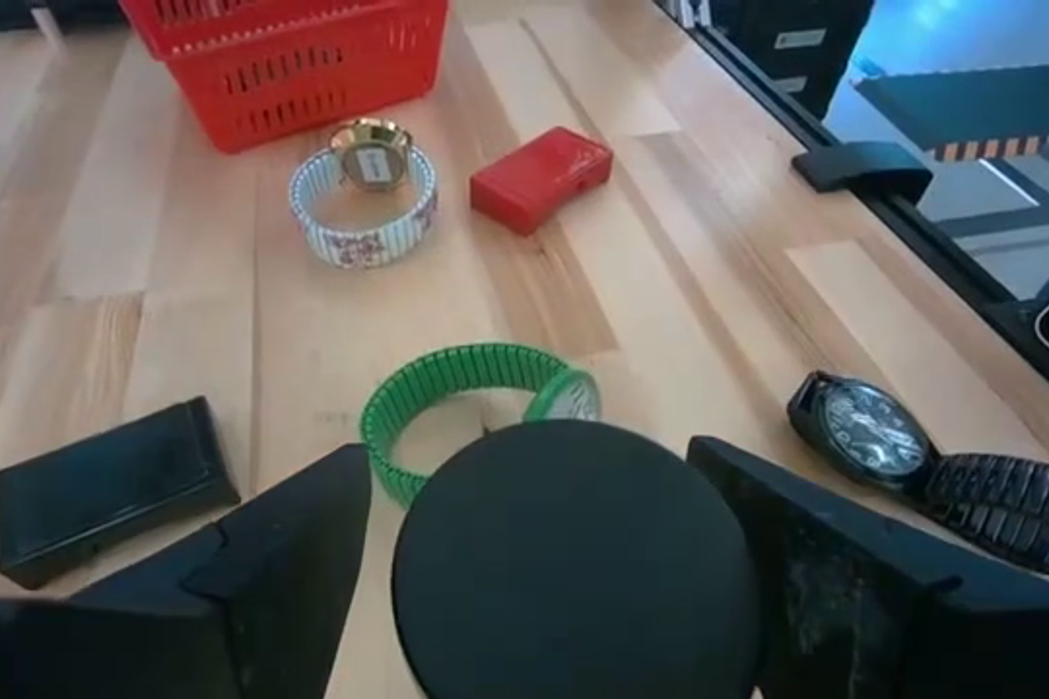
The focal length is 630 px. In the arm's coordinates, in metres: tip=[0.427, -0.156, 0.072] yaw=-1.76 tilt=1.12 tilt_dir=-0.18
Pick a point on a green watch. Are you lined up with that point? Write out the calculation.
Green watch: pixel (469, 399)
Going straight down, the gripper lands at: (524, 635)
Error right in the picture ≈ -0.016 m
Error up in the picture ≈ 0.078 m
Picture right, in the arm's axes = (cos(yaw), sin(yaw)) = (cos(-1.76), sin(-1.76)) = (-0.188, -0.982)
Picture up, in the arm's axes = (-sin(yaw), cos(yaw)) = (0.982, -0.188)
Move = error right * picture right + error up * picture up = -0.016 * (-0.188, -0.982) + 0.078 * (0.982, -0.188) = (0.080, 0.001) m
Target = tip + move = (0.427, -0.156) + (0.080, 0.001) = (0.507, -0.155) m
Distance to move = sqrt(0.080^2 + 0.001^2) = 0.080 m
Lined up (within 0.02 m)? 0.080 >= 0.02, so no
